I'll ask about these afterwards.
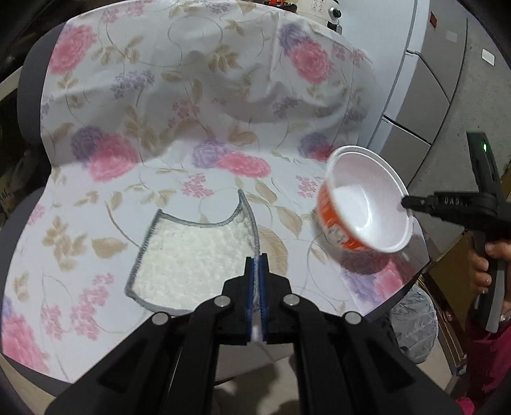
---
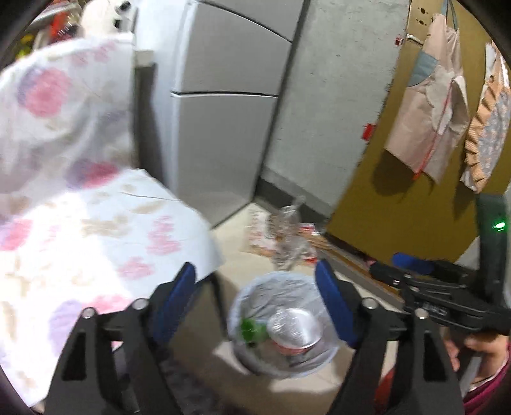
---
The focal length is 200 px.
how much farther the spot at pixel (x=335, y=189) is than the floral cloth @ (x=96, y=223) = 655 mm
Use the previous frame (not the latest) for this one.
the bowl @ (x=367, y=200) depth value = 248 mm
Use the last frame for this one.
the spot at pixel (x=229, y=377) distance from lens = 454 mm
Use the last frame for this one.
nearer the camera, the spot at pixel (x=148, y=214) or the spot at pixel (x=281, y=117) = the spot at pixel (x=148, y=214)
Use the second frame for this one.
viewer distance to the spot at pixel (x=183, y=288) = 96 mm
